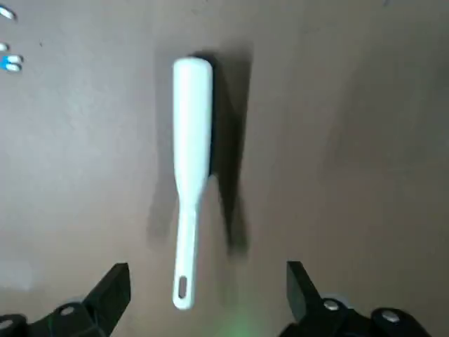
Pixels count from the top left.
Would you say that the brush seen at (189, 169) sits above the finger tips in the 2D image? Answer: yes
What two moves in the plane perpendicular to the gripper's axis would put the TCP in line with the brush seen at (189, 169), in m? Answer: left 0.030, then up 0.039
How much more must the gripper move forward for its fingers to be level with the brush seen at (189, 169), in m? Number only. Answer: 0.142
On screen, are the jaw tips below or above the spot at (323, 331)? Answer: above
